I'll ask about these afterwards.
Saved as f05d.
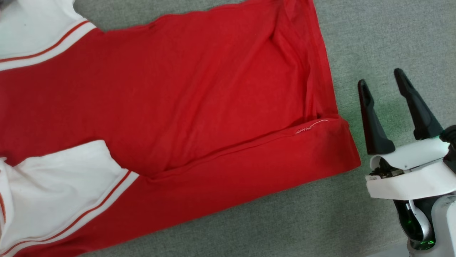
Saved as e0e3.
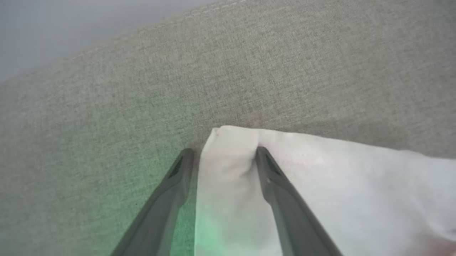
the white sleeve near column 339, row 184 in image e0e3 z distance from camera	0.094 m
